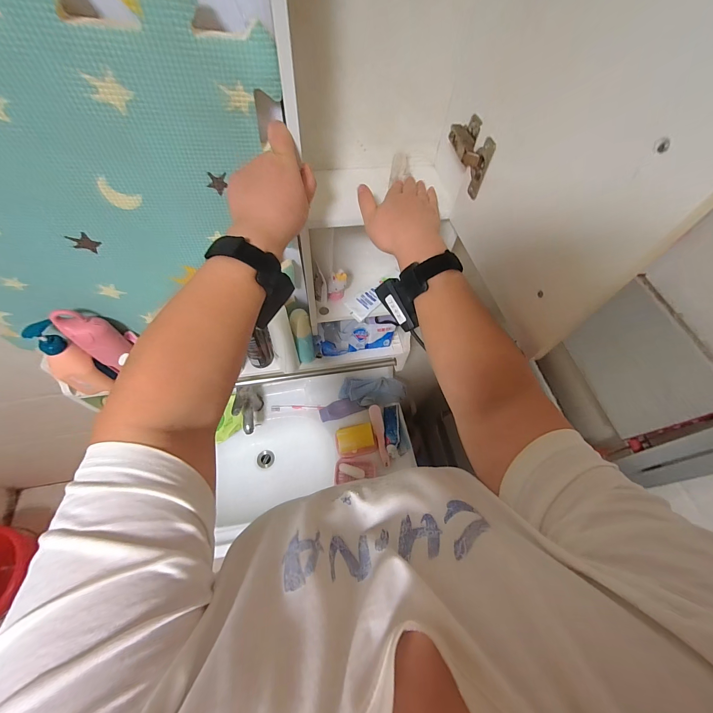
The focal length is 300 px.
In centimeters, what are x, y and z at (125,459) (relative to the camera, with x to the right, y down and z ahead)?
(-14.3, 6.4, 18.7)

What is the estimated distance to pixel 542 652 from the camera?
13.9 cm

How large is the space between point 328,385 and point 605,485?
909 millimetres

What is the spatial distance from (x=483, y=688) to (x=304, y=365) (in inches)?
25.71

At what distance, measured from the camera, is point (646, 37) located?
0.191m

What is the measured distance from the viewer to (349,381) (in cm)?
100.5

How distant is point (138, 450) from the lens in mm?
192

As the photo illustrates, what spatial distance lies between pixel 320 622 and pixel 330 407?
837 millimetres

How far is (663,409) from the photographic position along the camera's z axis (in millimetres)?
484

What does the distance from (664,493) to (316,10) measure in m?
0.865

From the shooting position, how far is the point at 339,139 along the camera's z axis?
1.395ft

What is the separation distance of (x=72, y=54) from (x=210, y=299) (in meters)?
0.269

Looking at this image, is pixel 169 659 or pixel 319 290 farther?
pixel 319 290

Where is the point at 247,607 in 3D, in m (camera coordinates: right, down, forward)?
(-0.063, 0.145, 0.174)

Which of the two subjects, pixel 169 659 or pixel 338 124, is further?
pixel 338 124

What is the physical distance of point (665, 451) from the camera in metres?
0.497

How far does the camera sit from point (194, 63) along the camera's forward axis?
297 millimetres

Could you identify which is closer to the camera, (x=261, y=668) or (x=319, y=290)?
(x=261, y=668)

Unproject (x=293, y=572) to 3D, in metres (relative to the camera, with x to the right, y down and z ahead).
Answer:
(-0.041, 0.141, 0.197)

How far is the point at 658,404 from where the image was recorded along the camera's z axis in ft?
1.611

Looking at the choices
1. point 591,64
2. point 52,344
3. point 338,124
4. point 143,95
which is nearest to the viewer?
point 591,64

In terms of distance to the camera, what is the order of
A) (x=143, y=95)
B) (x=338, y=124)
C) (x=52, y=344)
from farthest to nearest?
(x=52, y=344)
(x=338, y=124)
(x=143, y=95)

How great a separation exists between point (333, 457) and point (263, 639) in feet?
2.878
